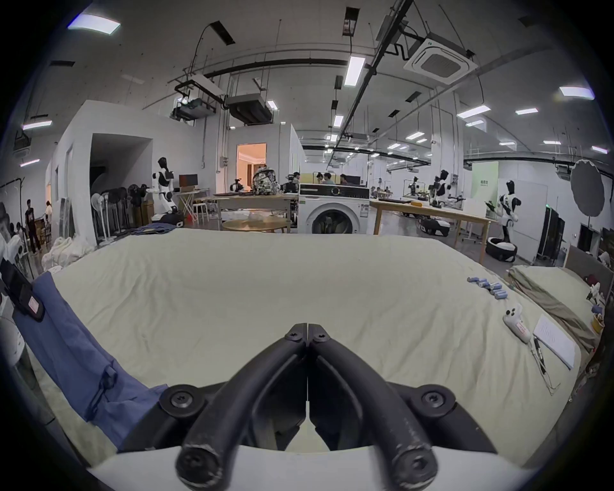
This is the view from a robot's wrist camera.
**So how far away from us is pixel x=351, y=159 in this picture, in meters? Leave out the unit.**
7.314

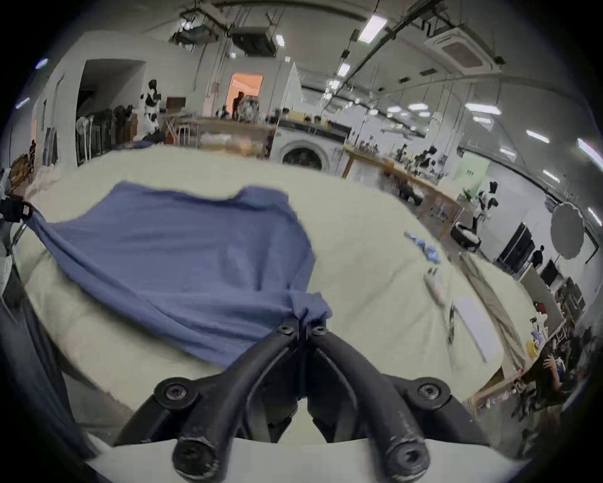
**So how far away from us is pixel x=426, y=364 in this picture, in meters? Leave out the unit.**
0.215

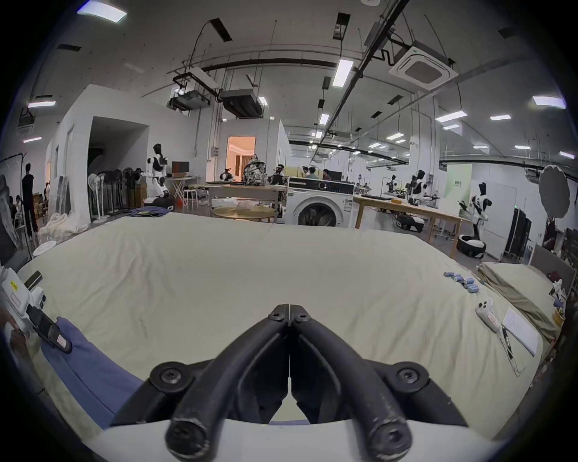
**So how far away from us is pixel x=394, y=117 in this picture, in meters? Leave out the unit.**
5.716

